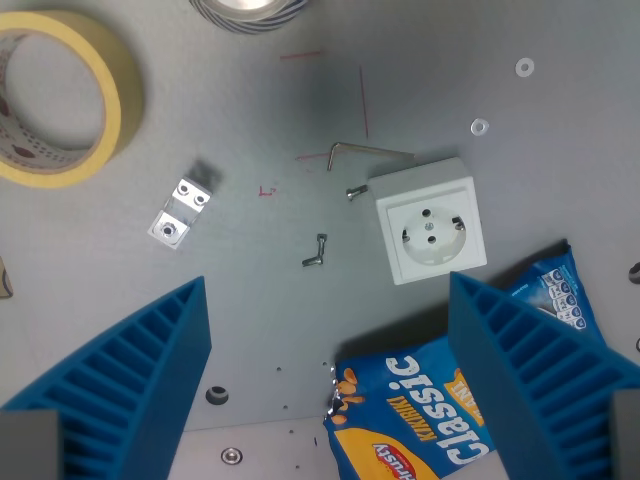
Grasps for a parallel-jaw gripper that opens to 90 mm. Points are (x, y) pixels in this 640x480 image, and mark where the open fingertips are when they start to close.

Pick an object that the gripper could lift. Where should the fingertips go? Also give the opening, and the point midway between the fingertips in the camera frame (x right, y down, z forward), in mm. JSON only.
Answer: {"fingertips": [[364, 231], [487, 203]], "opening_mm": 82, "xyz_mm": [69, -24, 404]}

